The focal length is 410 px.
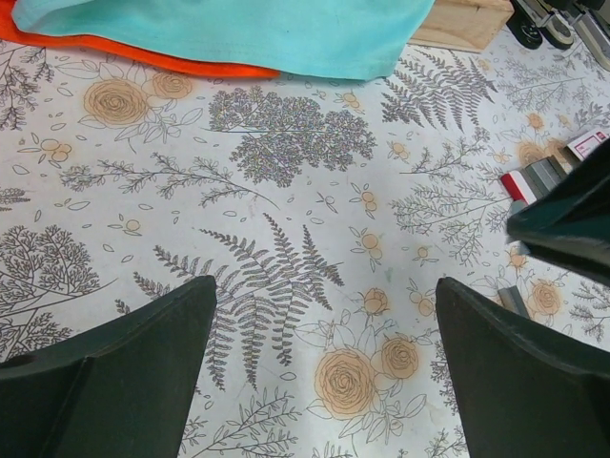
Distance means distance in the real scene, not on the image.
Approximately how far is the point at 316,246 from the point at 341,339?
0.064 metres

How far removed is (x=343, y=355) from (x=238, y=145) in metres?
0.161

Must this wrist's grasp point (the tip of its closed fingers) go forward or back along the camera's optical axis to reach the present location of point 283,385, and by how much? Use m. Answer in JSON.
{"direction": "forward", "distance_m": 0.087}

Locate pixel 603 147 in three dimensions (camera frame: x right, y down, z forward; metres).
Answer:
(0.145, -0.040, 0.189)

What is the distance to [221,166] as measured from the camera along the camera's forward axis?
285 mm

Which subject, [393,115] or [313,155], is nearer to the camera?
[313,155]

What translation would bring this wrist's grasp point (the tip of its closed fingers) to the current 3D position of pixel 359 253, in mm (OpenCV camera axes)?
(31, -3, 138)

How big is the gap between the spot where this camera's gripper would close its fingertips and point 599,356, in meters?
0.089

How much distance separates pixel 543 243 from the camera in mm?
206

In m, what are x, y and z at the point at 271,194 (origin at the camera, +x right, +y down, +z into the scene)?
(-0.023, -0.024, 0.287)

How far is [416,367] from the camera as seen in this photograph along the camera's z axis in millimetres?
262

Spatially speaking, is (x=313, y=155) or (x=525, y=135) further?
(x=525, y=135)

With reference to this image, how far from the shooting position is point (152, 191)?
0.866 ft

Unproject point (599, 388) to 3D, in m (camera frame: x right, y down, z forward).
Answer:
(0.044, 0.024, 0.057)

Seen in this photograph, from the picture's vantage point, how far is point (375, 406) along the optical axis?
9.62 inches

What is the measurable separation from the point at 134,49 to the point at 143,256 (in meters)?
0.152

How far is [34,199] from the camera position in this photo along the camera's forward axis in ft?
0.797

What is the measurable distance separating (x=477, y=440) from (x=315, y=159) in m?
0.235

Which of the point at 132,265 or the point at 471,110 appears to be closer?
the point at 132,265

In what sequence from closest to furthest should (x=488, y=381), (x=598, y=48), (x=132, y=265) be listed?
(x=488, y=381) → (x=132, y=265) → (x=598, y=48)

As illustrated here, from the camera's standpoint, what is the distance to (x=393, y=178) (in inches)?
12.74

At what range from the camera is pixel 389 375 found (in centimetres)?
25.5

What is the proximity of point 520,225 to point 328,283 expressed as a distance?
0.122 m

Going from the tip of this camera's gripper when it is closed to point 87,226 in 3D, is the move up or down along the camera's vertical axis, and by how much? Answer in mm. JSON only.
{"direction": "up", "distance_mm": 22}

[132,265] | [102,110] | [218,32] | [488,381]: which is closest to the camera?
[488,381]

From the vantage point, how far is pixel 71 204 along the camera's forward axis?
0.811ft

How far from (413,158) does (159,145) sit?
0.196 m
